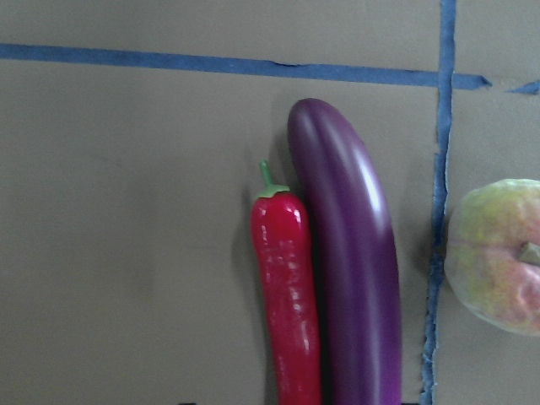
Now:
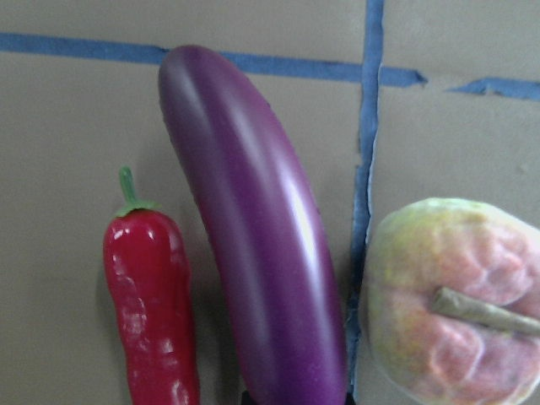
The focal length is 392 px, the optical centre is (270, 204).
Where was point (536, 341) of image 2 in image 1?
out of view
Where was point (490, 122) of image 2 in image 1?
out of view
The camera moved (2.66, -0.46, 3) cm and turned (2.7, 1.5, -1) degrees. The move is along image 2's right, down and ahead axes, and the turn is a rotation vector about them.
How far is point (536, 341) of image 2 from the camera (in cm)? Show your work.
Match in image 1: out of view, so can't triangulate
Estimated depth ~ 13.0 cm
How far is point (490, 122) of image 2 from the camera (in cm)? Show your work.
Match in image 1: out of view, so can't triangulate
Estimated depth ~ 20.2 cm
